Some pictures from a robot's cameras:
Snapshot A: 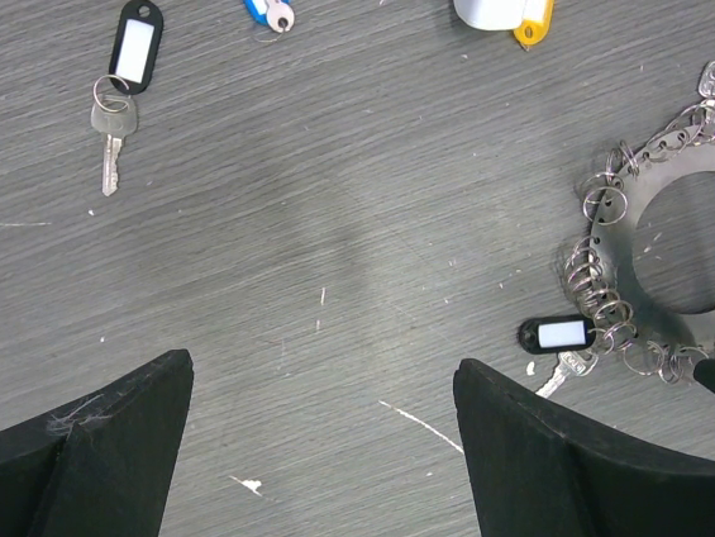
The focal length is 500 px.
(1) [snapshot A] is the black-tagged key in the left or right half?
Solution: Right.
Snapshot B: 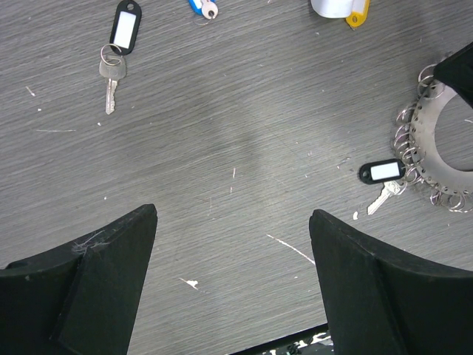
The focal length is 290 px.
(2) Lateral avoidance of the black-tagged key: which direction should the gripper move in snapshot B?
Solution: Right.
